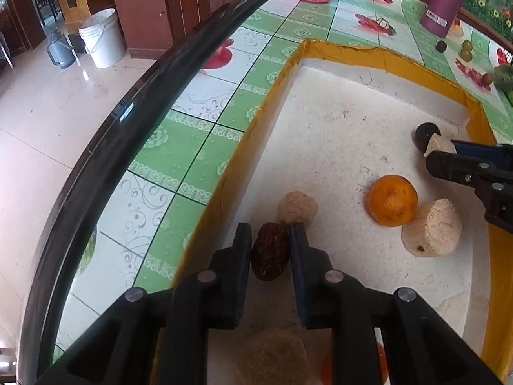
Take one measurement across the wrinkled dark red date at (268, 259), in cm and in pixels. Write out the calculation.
Physical span ≈ 3.0 cm
Edges: (262, 280), (280, 224)
Apparent span = √((280 - 262)² + (280 - 224)²) = 59 px
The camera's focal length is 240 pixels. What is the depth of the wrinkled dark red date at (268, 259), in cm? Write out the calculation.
Distance = focal length · physical span / apparent span = 240 · 3.0 / 59 = 12.2 cm
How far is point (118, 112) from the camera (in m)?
0.17
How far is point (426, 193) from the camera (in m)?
0.15
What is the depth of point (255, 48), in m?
0.23
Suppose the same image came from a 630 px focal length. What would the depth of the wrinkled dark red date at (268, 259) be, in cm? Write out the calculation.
Distance = focal length · physical span / apparent span = 630 · 3.0 / 59 = 32.0 cm
